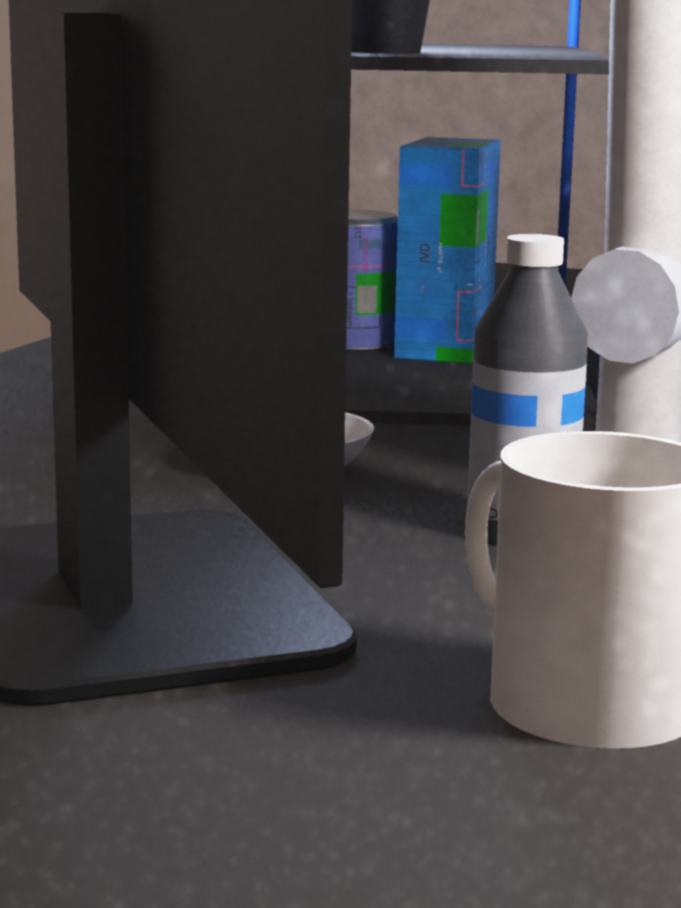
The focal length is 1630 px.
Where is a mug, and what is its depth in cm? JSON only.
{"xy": [583, 586], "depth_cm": 63.6}
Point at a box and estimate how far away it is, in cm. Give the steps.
Location: (445, 246)
Edge pixels: (441, 361), (450, 138)
Size in the image = √((450 − 441)² + (361 − 138)²) = 223 px
Real size ≈ 18.2 cm
Depth = focal length × real size / size in the image = 1630 × 18.2 / 223 = 133.0 cm
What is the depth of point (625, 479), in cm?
70.8
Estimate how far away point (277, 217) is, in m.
0.52
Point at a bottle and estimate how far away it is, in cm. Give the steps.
Location: (526, 359)
Edge pixels: (472, 368), (585, 373)
Size in the image = √((585 − 472)² + (373 − 368)²) = 113 px
Real size ≈ 6.1 cm
Depth = focal length × real size / size in the image = 1630 × 6.1 / 113 = 88.0 cm
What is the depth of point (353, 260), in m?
1.32
